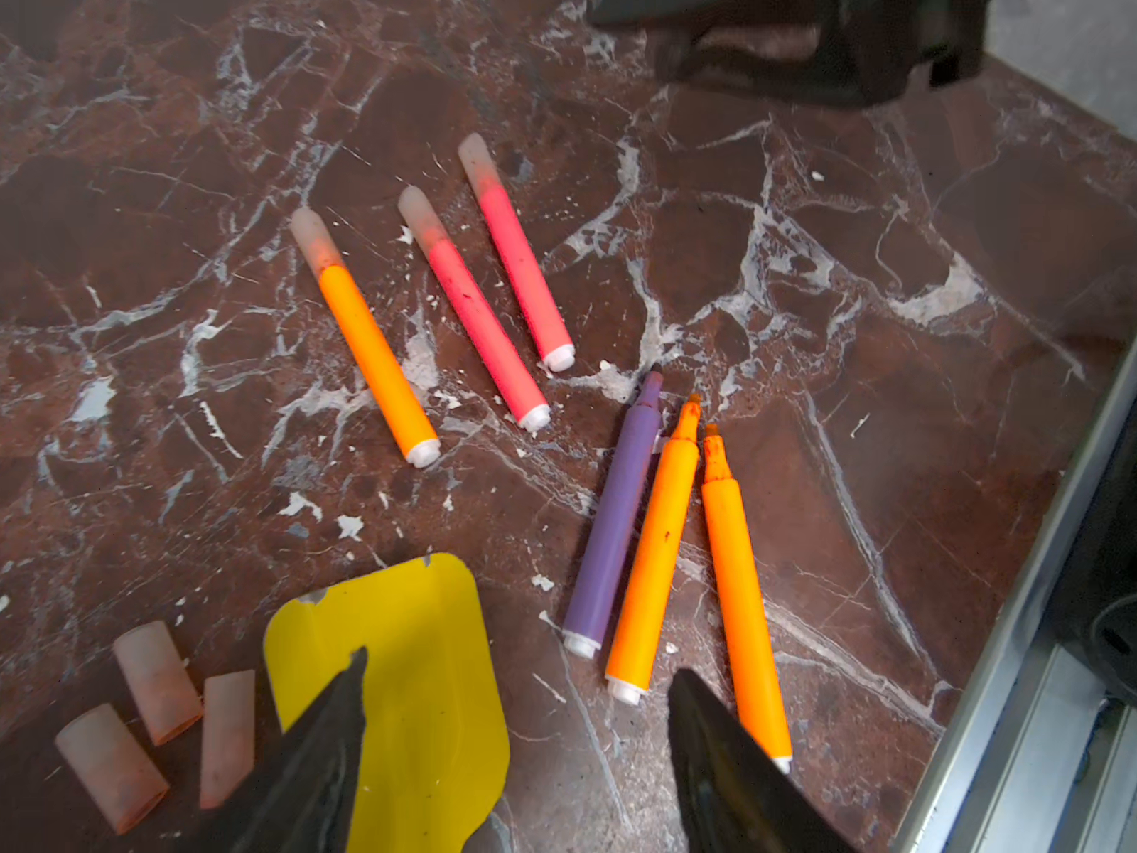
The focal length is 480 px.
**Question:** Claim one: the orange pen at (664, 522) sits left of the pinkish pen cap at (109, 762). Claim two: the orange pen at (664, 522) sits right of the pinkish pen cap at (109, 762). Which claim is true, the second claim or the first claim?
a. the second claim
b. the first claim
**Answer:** a

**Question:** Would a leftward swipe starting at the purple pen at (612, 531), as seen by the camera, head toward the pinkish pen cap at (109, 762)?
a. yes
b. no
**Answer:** a

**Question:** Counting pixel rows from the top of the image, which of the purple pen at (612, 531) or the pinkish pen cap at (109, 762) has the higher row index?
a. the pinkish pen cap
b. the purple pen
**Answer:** a

